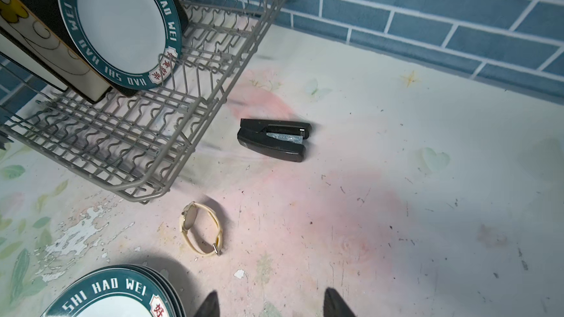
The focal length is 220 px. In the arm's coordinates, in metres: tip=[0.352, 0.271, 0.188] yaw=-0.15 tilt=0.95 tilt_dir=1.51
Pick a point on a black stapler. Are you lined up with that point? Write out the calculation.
Black stapler: pixel (273, 139)
Where the gripper would land if lowered vertically: (287, 296)
Gap right in the picture ≈ -0.011 m
Gap up in the picture ≈ 0.184 m
Picture right, in the arm's axes = (cos(yaw), sin(yaw)) = (cos(-0.15), sin(-0.15)) = (0.989, -0.149)
Picture up, in the arm's axes = (-sin(yaw), cos(yaw)) = (0.149, 0.989)
Move = gap right · picture right + gap up · picture up = -0.011 · (0.989, -0.149) + 0.184 · (0.149, 0.989) = (0.017, 0.184) m
Goal = tip + move = (0.352, 0.271) + (0.017, 0.184) = (0.369, 0.455) m
Length of the move = √(0.017² + 0.184²) = 0.185 m
Lined up (within 0.02 m)? 0.185 ≥ 0.02, so no
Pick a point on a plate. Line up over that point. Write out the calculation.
Plate: pixel (119, 11)
Where the gripper would land if lowered vertically: (287, 296)
Gap right in the picture ≈ -0.233 m
Gap up in the picture ≈ 0.353 m
Picture right, in the arm's axes = (cos(yaw), sin(yaw)) = (cos(-0.15), sin(-0.15)) = (0.989, -0.149)
Picture up, in the arm's axes = (-sin(yaw), cos(yaw)) = (0.149, 0.989)
Move = gap right · picture right + gap up · picture up = -0.233 · (0.989, -0.149) + 0.353 · (0.149, 0.989) = (-0.178, 0.384) m
Goal = tip + move = (0.352, 0.271) + (-0.178, 0.384) = (0.174, 0.655) m
Length of the move = √((-0.178)² + 0.384²) = 0.423 m
Lined up before moving (within 0.02 m)? 0.423 ≥ 0.02, so no
